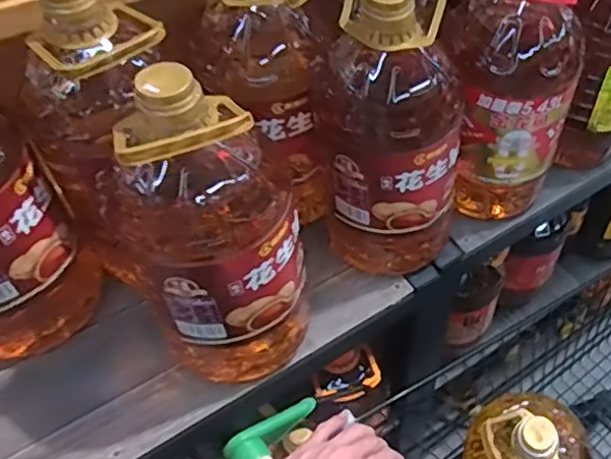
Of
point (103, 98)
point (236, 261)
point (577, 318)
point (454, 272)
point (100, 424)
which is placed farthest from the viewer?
point (577, 318)

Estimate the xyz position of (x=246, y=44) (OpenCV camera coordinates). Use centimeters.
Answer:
(-5.6, -19.3, 68.2)

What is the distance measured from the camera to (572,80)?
2.216ft

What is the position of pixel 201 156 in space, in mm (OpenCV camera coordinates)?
(-81, -61, 554)

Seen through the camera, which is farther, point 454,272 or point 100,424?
point 454,272

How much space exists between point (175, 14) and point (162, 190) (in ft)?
0.981

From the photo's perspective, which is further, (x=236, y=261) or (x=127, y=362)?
(x=127, y=362)

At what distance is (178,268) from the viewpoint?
0.547 meters

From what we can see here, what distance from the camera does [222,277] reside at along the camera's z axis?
0.557 metres

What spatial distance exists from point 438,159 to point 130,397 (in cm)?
40.8

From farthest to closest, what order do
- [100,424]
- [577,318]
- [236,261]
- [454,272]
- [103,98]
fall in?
[577,318] → [454,272] → [100,424] → [103,98] → [236,261]

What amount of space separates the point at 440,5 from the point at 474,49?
0.382 feet

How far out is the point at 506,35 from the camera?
637mm

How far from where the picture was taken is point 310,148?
72.8 cm

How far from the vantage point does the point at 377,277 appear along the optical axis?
2.586ft

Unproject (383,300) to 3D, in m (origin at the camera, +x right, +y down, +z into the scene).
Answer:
(0.098, 0.086, 0.769)

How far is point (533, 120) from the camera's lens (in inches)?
26.74

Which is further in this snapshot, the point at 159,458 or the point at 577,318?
the point at 577,318

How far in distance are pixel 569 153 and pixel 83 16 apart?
0.617 meters

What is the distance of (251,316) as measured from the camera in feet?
2.033

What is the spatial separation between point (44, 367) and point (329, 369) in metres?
0.324

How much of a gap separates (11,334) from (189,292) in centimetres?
26.8

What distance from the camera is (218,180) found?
0.571 meters
